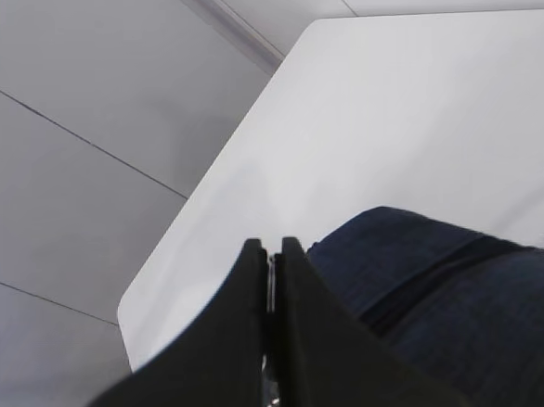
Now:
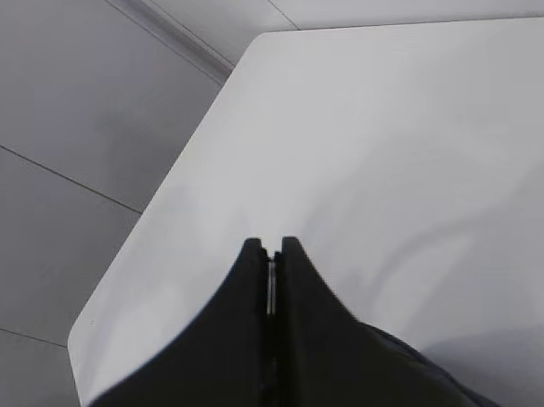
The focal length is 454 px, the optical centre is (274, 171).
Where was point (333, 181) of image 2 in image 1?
[394, 163]
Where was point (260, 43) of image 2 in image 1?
[315, 30]
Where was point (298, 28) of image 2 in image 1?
[356, 15]
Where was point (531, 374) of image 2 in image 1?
out of view
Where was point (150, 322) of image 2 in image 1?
[204, 294]
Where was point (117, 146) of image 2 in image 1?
[166, 130]
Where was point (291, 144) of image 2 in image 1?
[349, 127]
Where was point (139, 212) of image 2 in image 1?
[184, 195]
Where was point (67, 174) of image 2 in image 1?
[118, 155]
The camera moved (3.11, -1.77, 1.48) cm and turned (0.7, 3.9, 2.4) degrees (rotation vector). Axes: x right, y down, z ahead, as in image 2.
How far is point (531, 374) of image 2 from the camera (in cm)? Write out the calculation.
In image 1: out of view, so can't triangulate
Depth: about 25.8 cm
